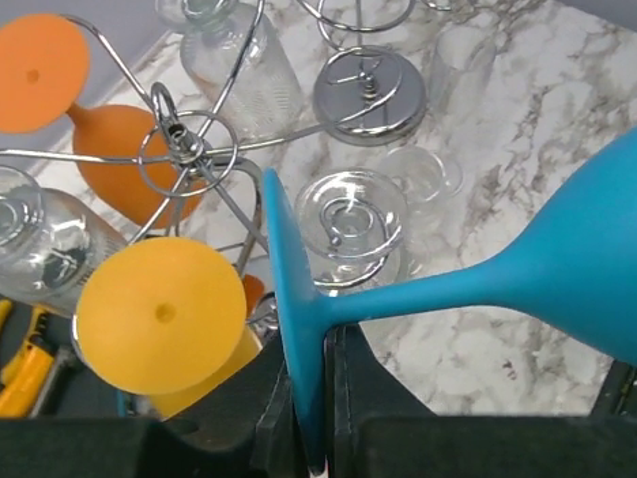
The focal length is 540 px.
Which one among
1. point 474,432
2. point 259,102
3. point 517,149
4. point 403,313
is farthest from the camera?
point 517,149

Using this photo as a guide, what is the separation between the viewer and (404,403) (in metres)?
0.083

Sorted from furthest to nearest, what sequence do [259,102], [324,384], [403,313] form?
[259,102] > [403,313] > [324,384]

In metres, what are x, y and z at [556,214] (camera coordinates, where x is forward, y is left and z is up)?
(0.133, -0.061, 0.006)

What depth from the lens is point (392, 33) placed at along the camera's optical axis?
757 millimetres

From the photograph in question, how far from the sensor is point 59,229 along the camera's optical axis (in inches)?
12.10

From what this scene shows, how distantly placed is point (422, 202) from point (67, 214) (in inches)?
10.42

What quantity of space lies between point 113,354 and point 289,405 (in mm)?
164

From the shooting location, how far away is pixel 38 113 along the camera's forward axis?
0.996 ft

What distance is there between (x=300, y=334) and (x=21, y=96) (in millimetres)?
278

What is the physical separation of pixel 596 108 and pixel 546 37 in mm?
132

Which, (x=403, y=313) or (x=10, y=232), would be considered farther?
(x=10, y=232)

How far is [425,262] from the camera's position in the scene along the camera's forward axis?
607mm

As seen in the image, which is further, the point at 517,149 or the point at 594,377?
the point at 517,149

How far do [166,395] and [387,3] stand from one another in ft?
2.316

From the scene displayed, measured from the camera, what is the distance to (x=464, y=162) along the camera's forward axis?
658 millimetres

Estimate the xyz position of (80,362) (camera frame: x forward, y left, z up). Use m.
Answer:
(0.532, 0.234, -0.123)

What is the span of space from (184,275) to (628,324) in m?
0.191

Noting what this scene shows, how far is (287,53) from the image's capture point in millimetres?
755

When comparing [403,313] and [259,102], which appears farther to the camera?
[259,102]

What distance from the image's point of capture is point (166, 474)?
1.72 inches

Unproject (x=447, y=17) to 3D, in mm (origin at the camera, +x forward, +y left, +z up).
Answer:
(762, -184, 316)

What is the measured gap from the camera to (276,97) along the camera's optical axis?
0.404 meters
